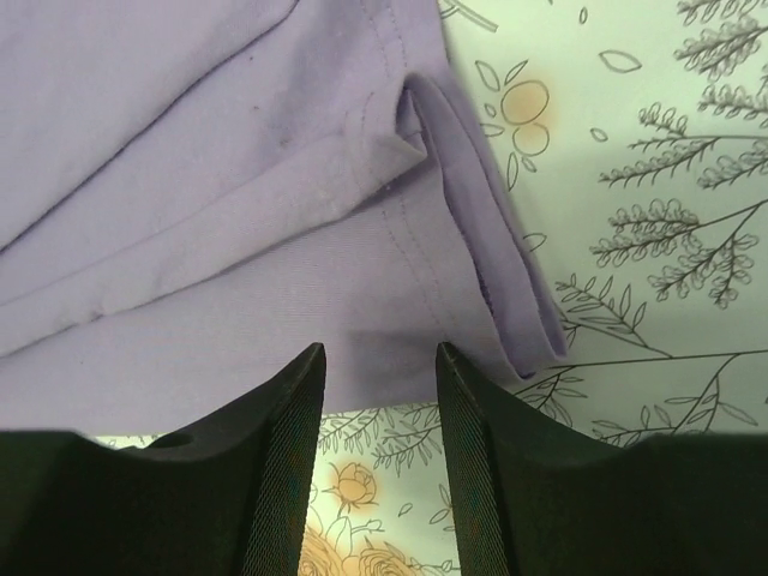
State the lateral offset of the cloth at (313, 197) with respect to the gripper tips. Left 0.8 inches
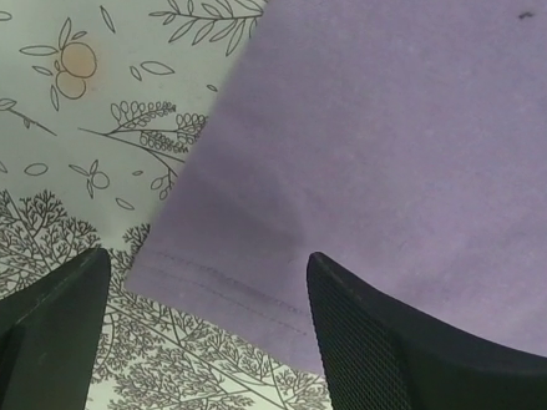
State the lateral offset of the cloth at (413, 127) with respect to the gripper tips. Right 2.4 inches
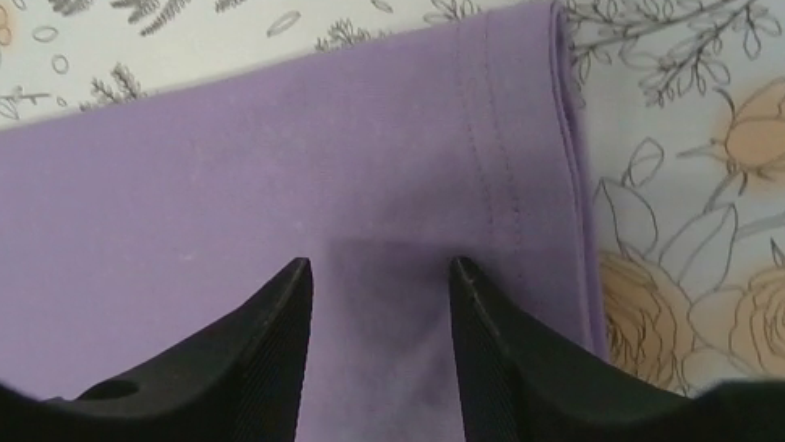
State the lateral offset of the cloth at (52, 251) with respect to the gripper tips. Left 4.6 inches
